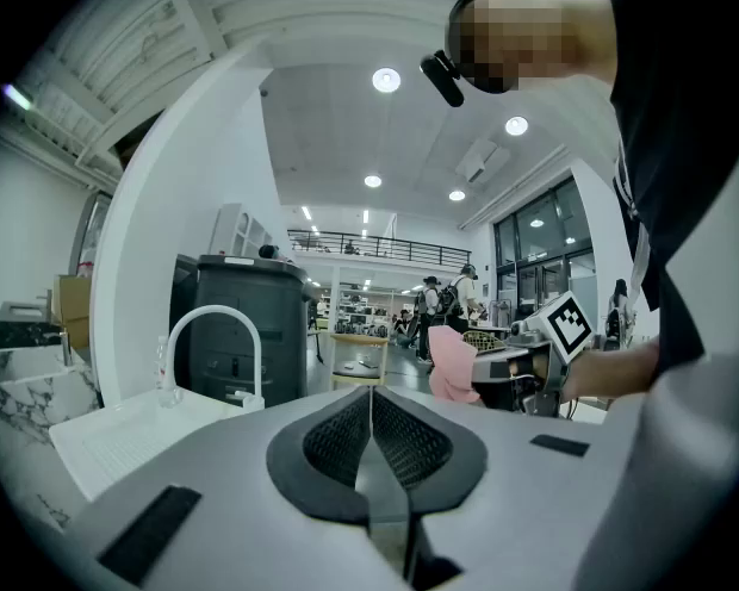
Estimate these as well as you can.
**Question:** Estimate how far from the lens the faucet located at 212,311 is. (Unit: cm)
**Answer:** 31.1 cm

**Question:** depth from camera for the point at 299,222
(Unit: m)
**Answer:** 6.006 m

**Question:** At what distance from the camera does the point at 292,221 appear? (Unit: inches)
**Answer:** 234.0 in

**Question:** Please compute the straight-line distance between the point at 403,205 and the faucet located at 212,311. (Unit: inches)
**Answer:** 263.0 in

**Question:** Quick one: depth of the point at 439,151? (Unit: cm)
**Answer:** 378.5 cm

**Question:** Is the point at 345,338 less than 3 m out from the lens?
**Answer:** yes

